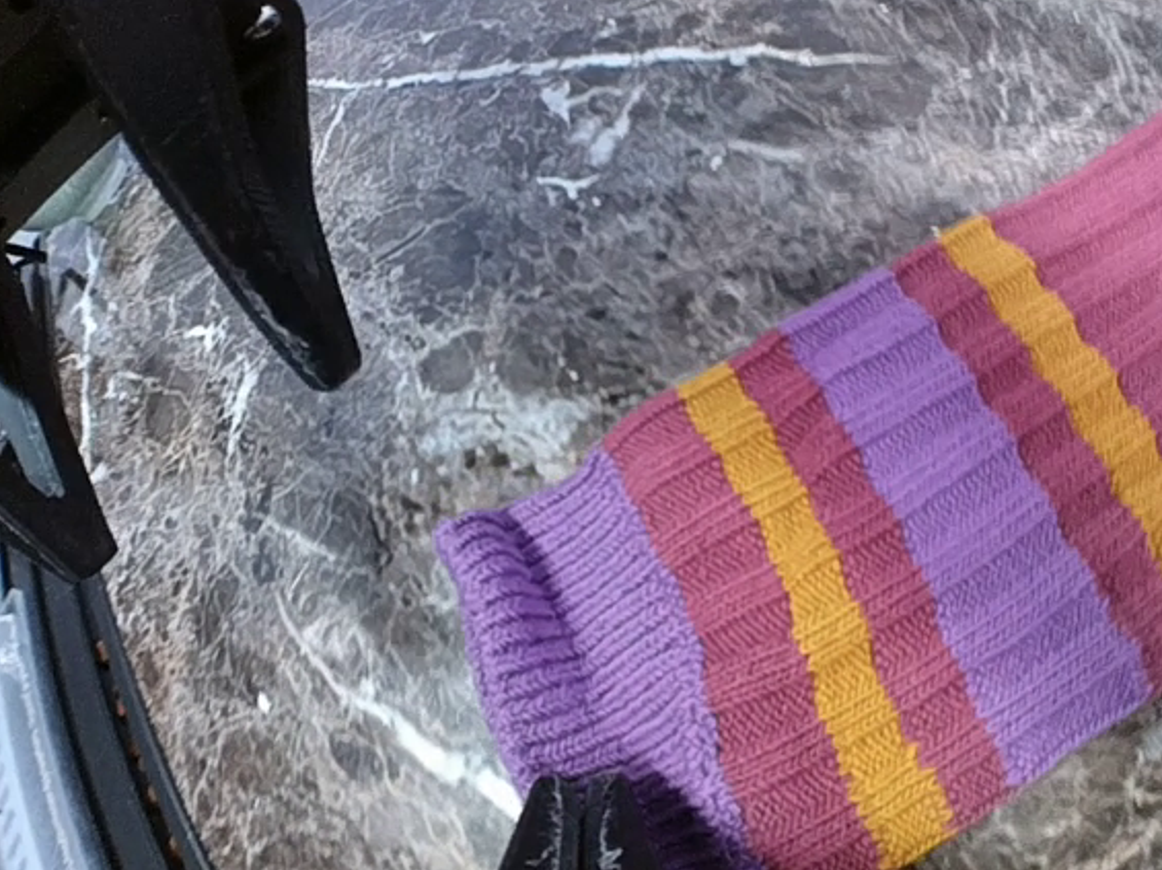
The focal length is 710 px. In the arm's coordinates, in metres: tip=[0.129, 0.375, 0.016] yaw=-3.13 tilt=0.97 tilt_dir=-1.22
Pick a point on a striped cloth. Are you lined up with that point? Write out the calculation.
Striped cloth: pixel (877, 564)
Spot straight below the gripper: (606, 806)
Gap right in the image ≈ 0.045 m
Gap up in the image ≈ 0.031 m
Image right, in the arm's axes = (cos(yaw), sin(yaw)) = (cos(-3.13), sin(-3.13)) = (-1.000, -0.012)
Image up, in the arm's axes = (-sin(yaw), cos(yaw)) = (0.012, -1.000)
Move = gap right · image right + gap up · image up = 0.045 · (-1.000, -0.012) + 0.031 · (0.012, -1.000) = (-0.045, -0.032) m
New position = tip + move = (0.129, 0.375) + (-0.045, -0.032) = (0.084, 0.343) m
Length of the move = √((-0.045)² + (-0.032)²) = 0.055 m
Lined up (within 0.02 m)? 0.055 ≥ 0.02, so no
